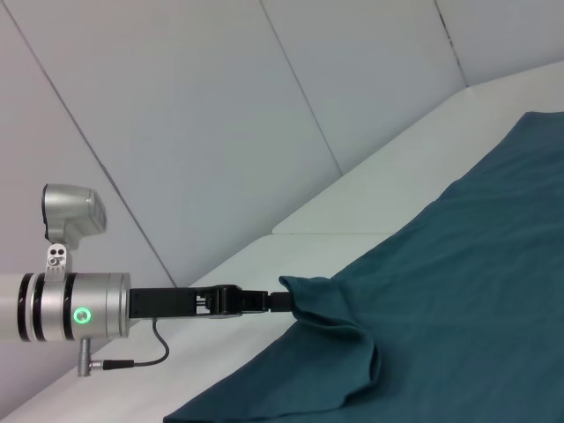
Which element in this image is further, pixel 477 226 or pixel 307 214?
pixel 307 214

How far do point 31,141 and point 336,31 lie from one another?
22.73 inches

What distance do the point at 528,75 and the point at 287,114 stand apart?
1.500 ft

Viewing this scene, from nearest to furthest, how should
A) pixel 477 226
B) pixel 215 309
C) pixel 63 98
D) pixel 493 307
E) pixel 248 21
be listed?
pixel 493 307
pixel 215 309
pixel 477 226
pixel 63 98
pixel 248 21

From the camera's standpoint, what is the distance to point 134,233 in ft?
2.809

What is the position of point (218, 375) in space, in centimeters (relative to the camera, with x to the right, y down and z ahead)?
(-6.9, 16.2, 53.4)

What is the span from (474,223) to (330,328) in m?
0.196

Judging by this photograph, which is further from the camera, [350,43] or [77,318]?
[350,43]

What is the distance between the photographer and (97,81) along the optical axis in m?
0.825

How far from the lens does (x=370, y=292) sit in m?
0.522

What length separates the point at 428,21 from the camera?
1125mm

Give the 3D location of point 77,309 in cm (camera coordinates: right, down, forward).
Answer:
(-16.8, 7.7, 43.2)

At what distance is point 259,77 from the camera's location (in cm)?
95.2

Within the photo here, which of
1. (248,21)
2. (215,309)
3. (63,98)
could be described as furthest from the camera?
(248,21)

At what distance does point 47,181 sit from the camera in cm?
79.4

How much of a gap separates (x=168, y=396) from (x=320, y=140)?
600mm

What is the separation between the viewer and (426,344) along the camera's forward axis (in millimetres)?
409

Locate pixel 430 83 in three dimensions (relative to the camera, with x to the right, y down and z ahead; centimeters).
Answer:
(30.3, -27.6, 113.8)

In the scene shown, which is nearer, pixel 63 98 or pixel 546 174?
pixel 546 174

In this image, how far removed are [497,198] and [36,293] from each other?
0.460 metres

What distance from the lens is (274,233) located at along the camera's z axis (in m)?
0.893

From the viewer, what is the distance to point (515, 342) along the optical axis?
365 millimetres

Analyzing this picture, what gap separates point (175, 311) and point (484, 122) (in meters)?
0.628
